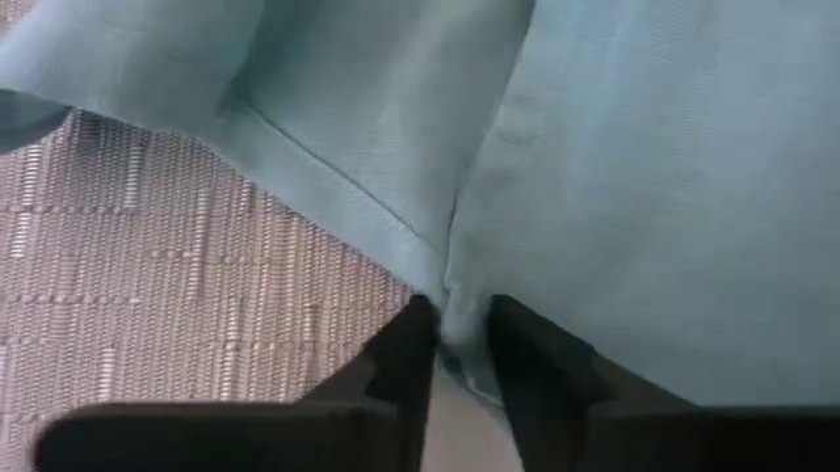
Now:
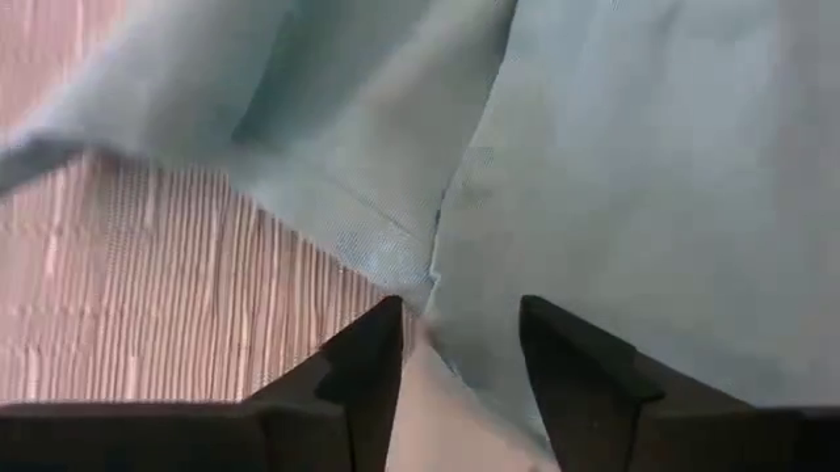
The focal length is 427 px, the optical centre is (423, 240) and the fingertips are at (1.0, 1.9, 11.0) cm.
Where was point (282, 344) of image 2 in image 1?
[273, 338]
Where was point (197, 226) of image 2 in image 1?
[183, 203]
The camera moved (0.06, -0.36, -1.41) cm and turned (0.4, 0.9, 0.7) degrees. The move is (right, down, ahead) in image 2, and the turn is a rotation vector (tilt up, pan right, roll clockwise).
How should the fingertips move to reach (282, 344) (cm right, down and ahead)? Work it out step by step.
Same point in image 1: (273, 338)
Lens distortion: small
Without the rotation = (273, 338) rotated by (-0.4, -0.9, -0.7) degrees = (266, 344)
Shift in x = 266 - 282 = -16 px
Pixels from centre = 266 - 423 = -157 px
Depth = (focal length · move right - pixels from centre · move ahead) / shift = (427 · 0.06 - (-157) · (-1.41)) / (-16) = (25.62 - 221.37) / (-16) = -195.75 / (-16) = 12.2 cm
Right of the camera = (x - centre x) · depth / focal length = (282 - 423) · 12.2 / 427 = -4.0 cm
Down from the camera = (y - centre y) · depth / focal length = (344 - 240) · 12.2 / 427 = 3.0 cm
From the fingertips = (right, down, depth) - fingertips = (-4.0, 3.0, 12.2) - (1.0, 1.9, 11.0) = (-5.0, 1.1, 1.2) cm
Would closing now pinch that exact spot? no
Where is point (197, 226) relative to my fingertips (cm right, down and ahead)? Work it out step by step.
Same point in image 1: (183, 203)
Lens distortion: small
Without the rotation = (183, 203) rotated by (-0.4, -0.9, -0.7) degrees = (174, 209)
Shift in x = 174 - 197 = -23 px
Pixels from centre = 174 - 423 = -249 px
Depth = (focal length · move right - pixels from centre · move ahead) / shift = (427 · 0.06 - (-249) · (-1.41)) / (-23) = (25.62 - 351.09) / (-23) = -325.47 / (-23) = 14.2 cm
Right of the camera = (x - centre x) · depth / focal length = (197 - 423) · 14.2 / 427 = -7.5 cm
Down from the camera = (y - centre y) · depth / focal length = (226 - 240) · 14.2 / 427 = -0.5 cm
From the fingertips = (right, down, depth) - fingertips = (-7.5, -0.5, 14.2) - (1.0, 1.9, 11.0) = (-8.5, -2.4, 3.2) cm
Would closing now pinch that exact spot? no
